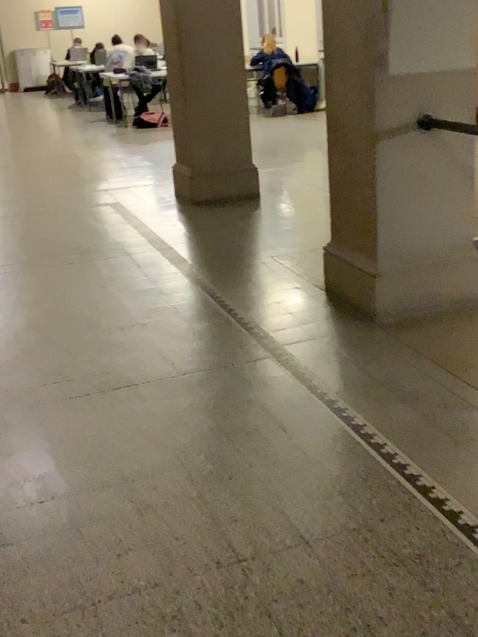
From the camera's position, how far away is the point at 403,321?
13.5 ft

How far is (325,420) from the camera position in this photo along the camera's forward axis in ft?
10.6

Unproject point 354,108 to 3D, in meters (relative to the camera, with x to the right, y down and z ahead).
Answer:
(0.53, -0.97, 3.96)

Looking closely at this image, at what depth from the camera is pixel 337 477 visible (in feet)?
9.25

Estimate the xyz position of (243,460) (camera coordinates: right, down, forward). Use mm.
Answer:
(17, 488, 2981)

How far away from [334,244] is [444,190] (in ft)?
2.06

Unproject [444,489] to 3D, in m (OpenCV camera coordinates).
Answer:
(0.64, 0.53, 2.67)

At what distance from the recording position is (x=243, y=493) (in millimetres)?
2772

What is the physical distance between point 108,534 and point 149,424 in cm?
74

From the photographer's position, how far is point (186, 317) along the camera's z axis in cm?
447

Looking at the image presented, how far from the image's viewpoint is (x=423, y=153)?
400 centimetres

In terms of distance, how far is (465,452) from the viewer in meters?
2.88

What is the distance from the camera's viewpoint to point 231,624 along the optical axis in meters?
2.17

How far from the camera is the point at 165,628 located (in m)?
2.19
